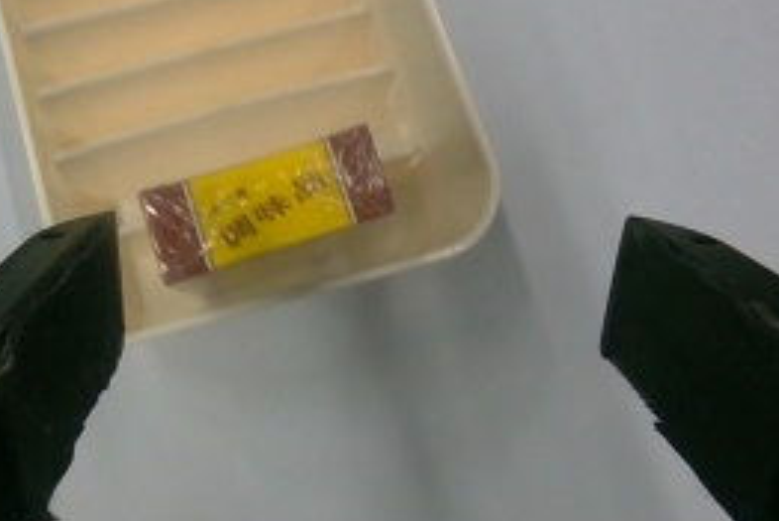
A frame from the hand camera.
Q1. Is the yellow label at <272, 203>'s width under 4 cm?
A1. yep

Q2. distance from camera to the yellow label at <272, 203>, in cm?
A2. 15.5 cm

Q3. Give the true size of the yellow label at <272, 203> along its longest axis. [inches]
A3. 1.4 in

